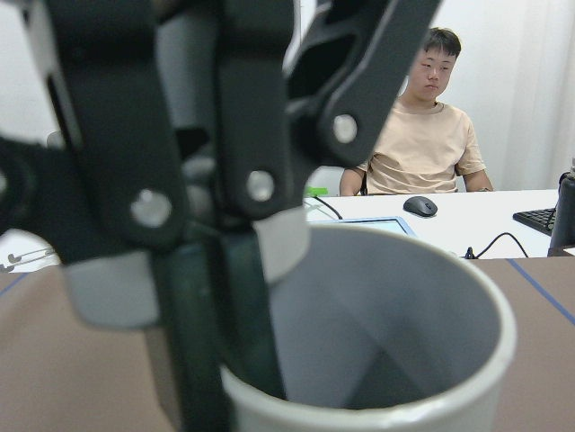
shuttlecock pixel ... no shuttlecock in this image
